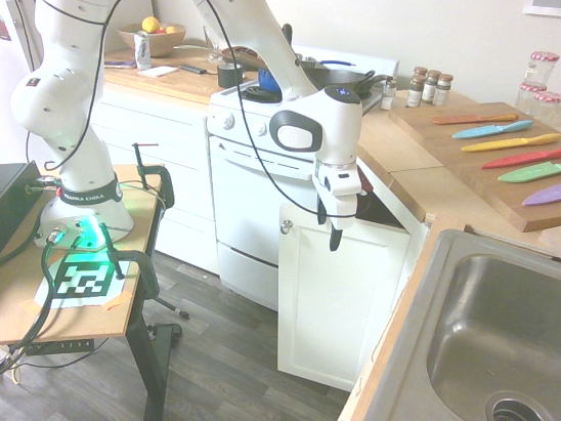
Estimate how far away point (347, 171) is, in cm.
80.6
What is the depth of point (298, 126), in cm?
75.0
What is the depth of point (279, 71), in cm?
81.7
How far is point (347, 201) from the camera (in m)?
0.80
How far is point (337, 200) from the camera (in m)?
0.80
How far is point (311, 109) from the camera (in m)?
0.75
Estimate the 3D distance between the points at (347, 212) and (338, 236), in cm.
10.7
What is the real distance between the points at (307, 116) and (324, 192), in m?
0.19
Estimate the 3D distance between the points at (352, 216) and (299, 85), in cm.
29.2
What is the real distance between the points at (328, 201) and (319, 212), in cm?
10.8
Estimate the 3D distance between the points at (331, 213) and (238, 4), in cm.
41.7
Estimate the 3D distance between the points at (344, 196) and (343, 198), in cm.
0.5
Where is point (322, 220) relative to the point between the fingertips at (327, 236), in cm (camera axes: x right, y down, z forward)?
-0.8, -3.8, 2.0
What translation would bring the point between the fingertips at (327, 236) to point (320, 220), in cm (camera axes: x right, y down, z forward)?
-1.4, -3.8, 1.8
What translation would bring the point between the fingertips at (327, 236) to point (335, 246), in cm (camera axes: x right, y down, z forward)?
1.6, 2.4, -3.9
